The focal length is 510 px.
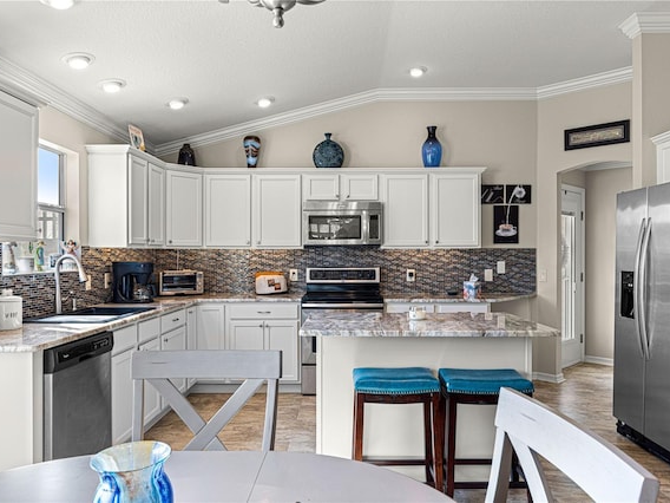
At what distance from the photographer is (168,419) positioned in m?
4.11

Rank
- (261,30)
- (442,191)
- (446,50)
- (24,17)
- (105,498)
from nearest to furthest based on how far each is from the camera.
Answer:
(105,498) → (24,17) → (261,30) → (446,50) → (442,191)

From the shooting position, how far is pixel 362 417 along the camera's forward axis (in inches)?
101

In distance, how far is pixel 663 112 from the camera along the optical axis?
3737 millimetres

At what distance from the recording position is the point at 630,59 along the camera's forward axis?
14.6 feet

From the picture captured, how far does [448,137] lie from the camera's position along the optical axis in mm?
5377

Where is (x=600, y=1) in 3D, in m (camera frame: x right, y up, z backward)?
(1.84, 1.72, -3.48)

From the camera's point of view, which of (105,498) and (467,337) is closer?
(105,498)

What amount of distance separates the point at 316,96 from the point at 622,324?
3.38 meters

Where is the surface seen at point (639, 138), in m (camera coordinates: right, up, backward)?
(2.27, 0.84, -3.76)

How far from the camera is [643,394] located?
3.33m

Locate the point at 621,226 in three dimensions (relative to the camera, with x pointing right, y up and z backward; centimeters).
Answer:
(208, 18, -366)

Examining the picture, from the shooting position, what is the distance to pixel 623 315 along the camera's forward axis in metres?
3.59

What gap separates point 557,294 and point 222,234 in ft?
11.4

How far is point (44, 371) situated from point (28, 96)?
57.9 inches

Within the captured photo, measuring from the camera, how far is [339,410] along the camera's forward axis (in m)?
2.90

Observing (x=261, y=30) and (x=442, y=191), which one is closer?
(x=261, y=30)

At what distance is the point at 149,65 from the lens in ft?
11.8

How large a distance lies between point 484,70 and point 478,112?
68cm

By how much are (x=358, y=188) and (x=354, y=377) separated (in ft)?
9.11

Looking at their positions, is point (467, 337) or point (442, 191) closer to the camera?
point (467, 337)

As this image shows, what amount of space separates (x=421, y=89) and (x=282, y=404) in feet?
11.3

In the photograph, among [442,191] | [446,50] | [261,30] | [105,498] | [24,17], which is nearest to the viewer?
[105,498]
